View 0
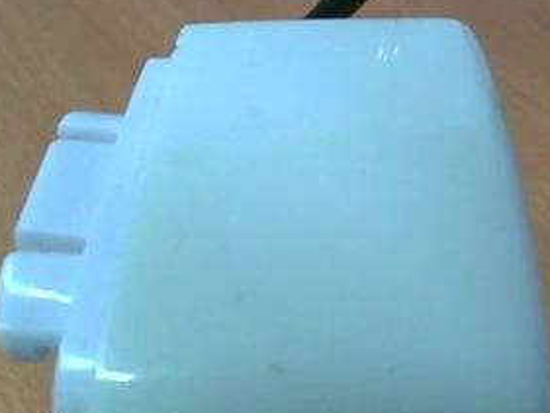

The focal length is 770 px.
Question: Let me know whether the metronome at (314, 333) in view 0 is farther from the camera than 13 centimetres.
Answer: no

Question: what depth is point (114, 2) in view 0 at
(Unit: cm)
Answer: ~44.0 centimetres

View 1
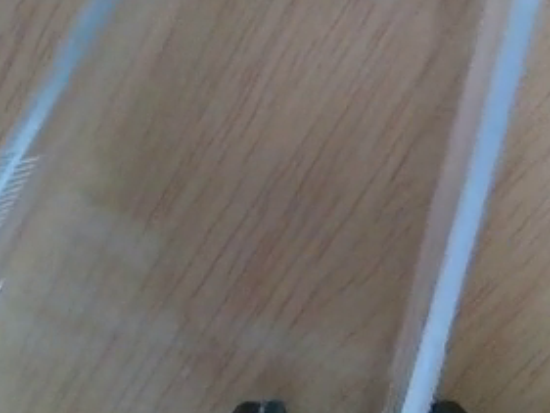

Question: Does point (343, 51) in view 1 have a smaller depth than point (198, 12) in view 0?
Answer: yes

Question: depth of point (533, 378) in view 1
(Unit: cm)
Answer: ~9.2 centimetres

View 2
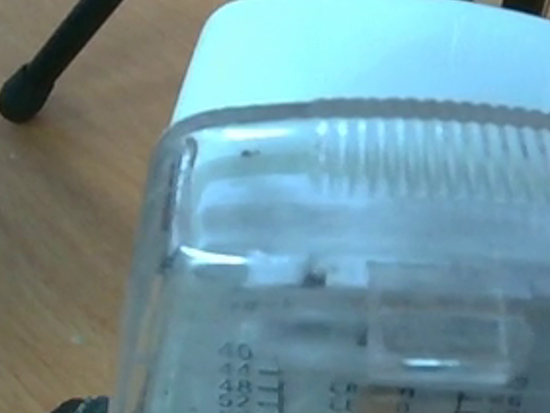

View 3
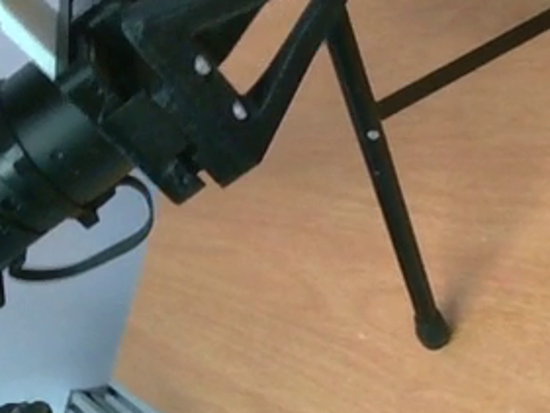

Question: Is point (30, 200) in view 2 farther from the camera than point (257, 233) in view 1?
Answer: yes

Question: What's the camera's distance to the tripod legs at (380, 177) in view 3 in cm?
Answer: ~35.9 centimetres

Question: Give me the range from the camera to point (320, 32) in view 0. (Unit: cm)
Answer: ~9.2 centimetres

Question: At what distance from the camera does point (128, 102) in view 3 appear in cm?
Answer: ~26.4 centimetres

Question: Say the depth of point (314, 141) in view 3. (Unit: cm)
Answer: ~60.6 centimetres

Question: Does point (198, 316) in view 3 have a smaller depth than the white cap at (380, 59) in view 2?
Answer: no

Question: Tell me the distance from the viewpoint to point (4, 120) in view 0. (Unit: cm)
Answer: ~37.4 centimetres

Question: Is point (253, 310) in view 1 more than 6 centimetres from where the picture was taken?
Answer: yes

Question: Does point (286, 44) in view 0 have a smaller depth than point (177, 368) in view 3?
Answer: yes

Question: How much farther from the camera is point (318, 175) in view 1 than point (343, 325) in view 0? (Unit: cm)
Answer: 2.6 centimetres

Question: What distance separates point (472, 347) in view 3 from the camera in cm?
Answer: ~42.7 centimetres

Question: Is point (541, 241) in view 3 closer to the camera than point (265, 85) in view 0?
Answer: no

